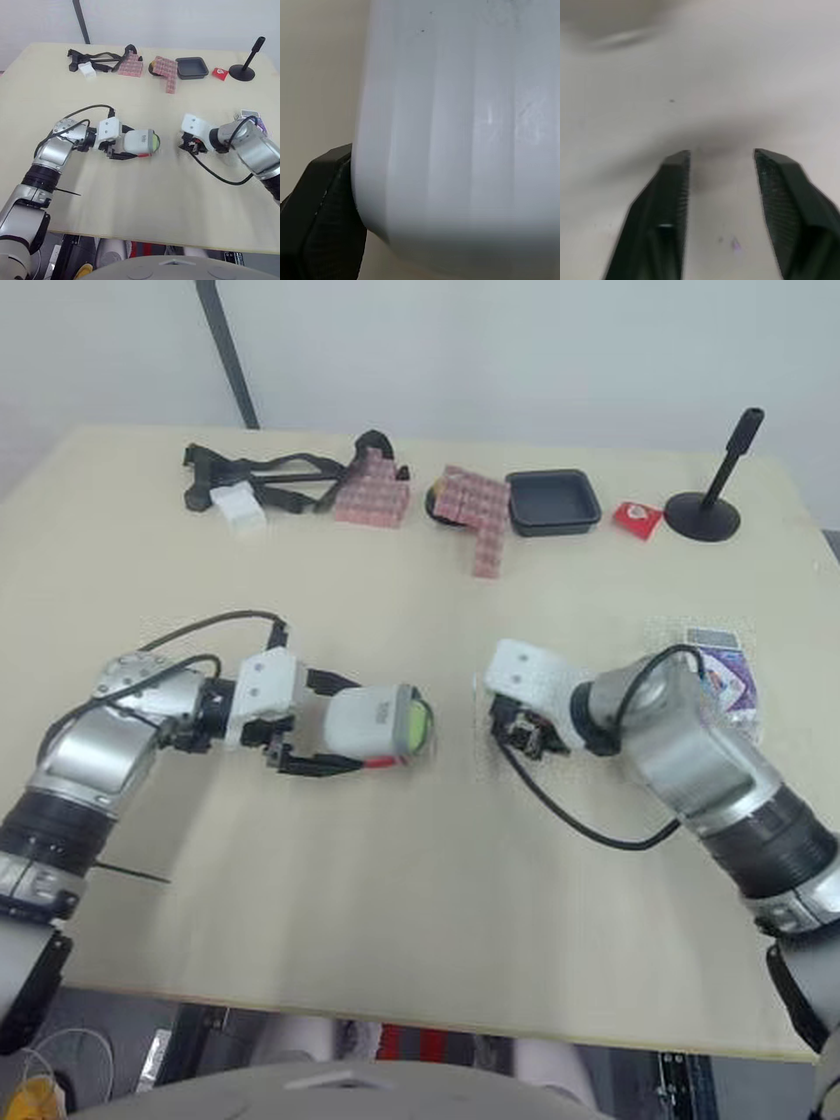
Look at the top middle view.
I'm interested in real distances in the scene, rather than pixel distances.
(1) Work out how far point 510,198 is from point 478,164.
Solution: My estimate is 0.8 centimetres.
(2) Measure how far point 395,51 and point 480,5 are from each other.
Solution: Estimated: 2.0 centimetres.
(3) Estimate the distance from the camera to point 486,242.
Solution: 6.4 centimetres.
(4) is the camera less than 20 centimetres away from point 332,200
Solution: Yes
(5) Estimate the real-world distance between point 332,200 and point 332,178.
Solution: It comes to 0.5 centimetres.
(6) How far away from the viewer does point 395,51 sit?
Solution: Roughly 7.4 centimetres from the viewpoint.
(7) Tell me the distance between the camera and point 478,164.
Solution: Its depth is about 6.5 centimetres.
